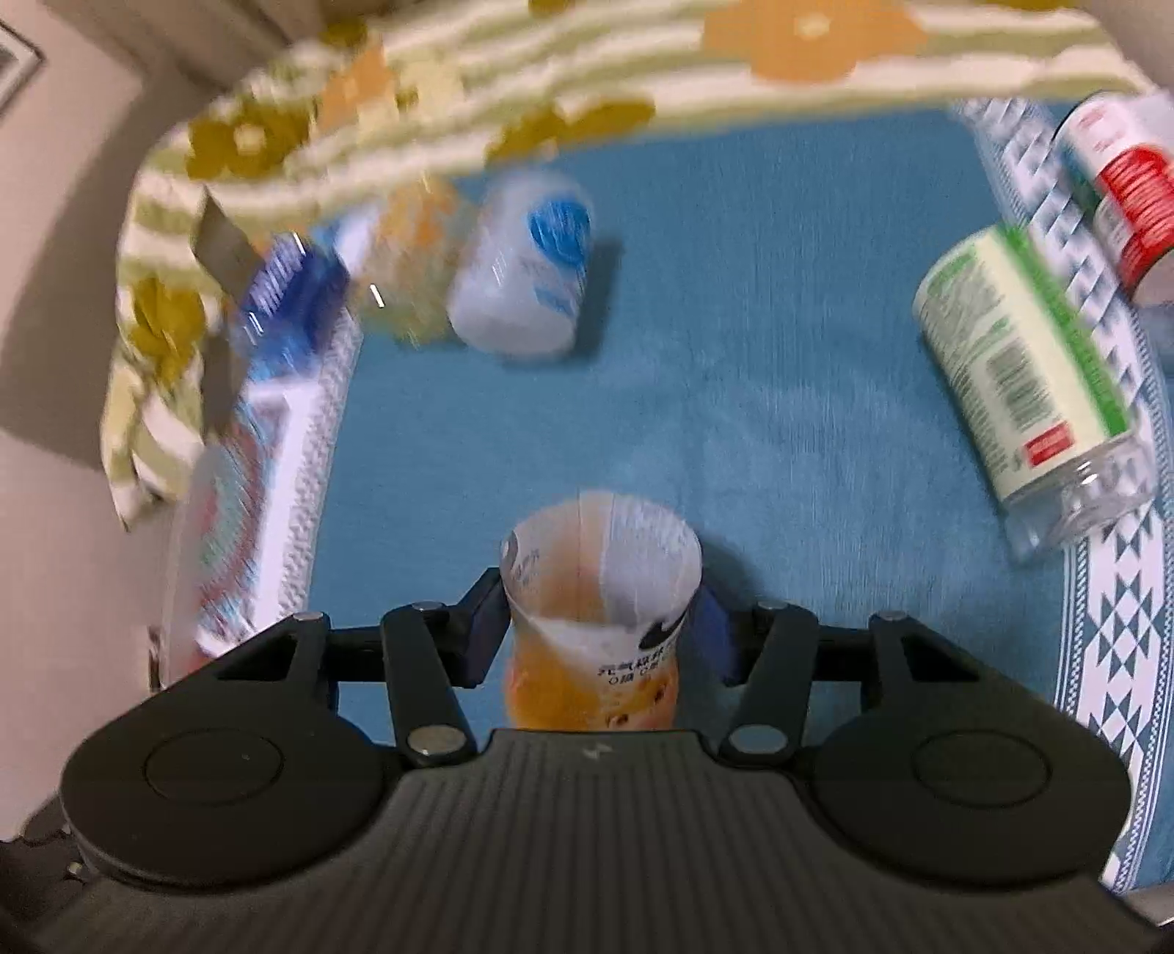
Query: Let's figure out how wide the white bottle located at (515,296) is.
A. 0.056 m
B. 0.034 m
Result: A
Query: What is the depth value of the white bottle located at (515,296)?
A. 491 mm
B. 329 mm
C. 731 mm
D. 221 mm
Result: D
